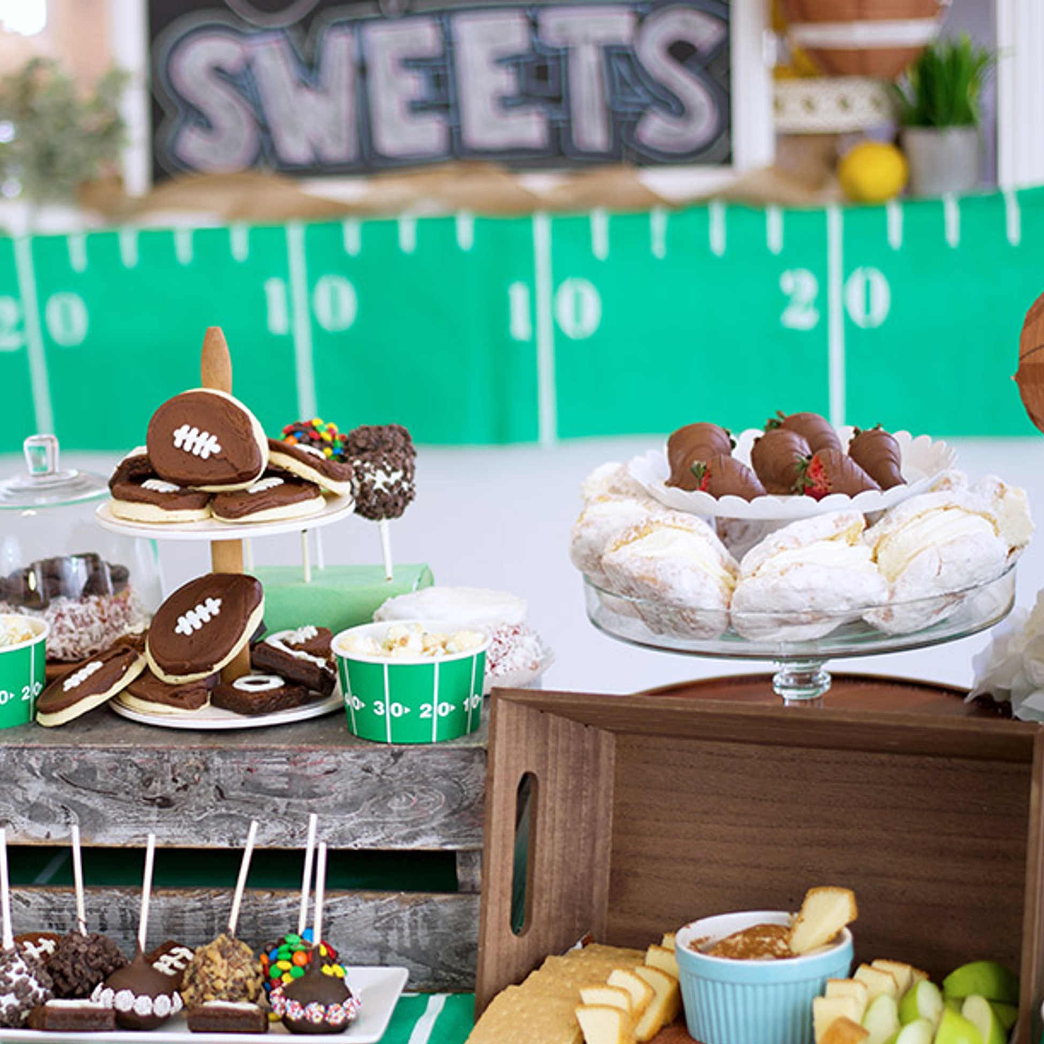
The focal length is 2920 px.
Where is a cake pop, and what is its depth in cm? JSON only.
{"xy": [5, 967], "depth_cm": 213.2}
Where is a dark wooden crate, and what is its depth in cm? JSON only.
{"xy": [183, 815], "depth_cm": 221.1}
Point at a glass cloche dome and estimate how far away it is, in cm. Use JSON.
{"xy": [52, 556], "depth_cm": 242.7}
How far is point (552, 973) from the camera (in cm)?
216.3
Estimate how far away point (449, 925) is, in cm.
219.7
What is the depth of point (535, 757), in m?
2.163
